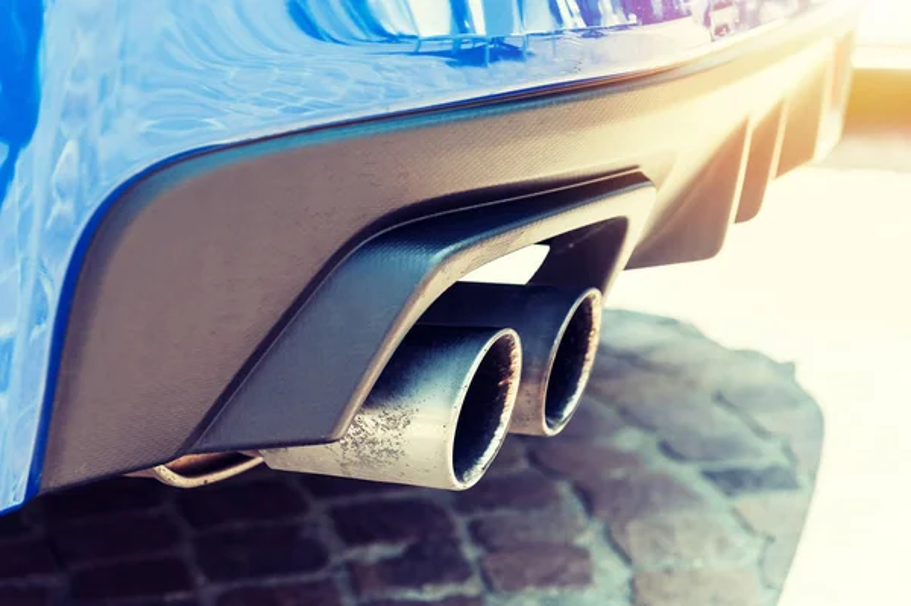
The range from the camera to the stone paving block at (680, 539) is 1.227 m.
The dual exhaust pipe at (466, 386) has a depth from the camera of 0.952 m.
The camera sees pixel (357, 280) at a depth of 0.888 m.
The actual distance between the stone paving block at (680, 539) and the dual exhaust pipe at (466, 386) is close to 0.340 m.
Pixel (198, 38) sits 0.814 m from the camera.
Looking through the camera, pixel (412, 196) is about 0.902 m away.
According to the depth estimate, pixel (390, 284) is 0.889 m from the camera.
